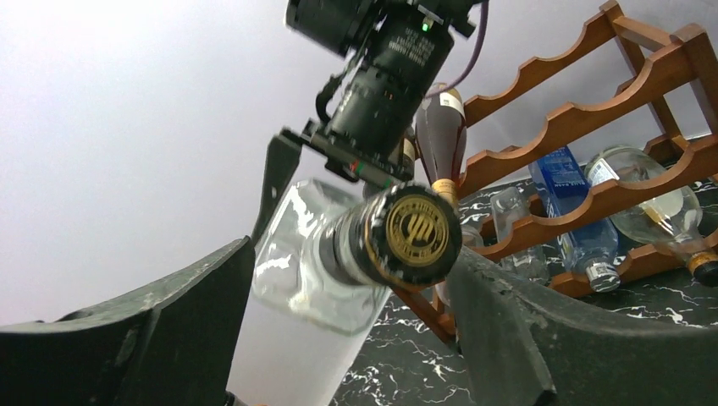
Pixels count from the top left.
### What's the depth of the gold-printed cap near column 415, row 233 in this frame?
11.0 centimetres

